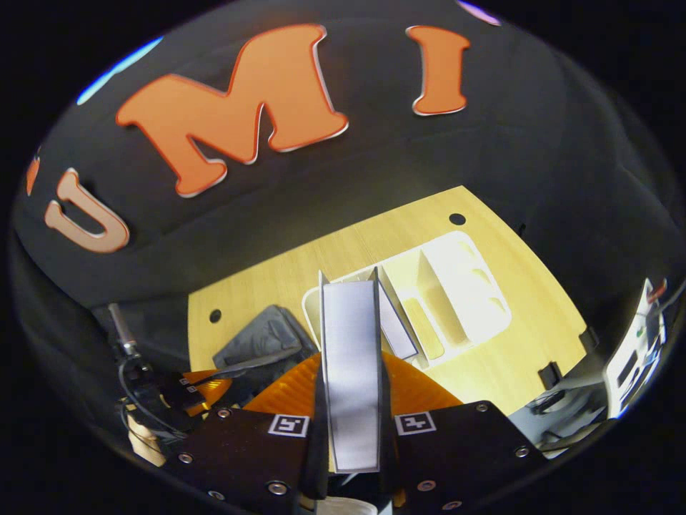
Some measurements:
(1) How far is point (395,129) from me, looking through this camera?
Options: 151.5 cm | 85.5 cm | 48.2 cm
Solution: 48.2 cm
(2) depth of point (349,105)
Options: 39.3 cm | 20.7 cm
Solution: 39.3 cm
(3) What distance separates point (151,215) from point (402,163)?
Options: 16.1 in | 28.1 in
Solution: 28.1 in
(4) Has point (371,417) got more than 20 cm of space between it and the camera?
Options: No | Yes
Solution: No
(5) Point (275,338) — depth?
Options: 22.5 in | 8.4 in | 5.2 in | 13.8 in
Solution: 22.5 in
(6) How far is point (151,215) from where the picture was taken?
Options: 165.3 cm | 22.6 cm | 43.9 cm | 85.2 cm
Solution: 43.9 cm
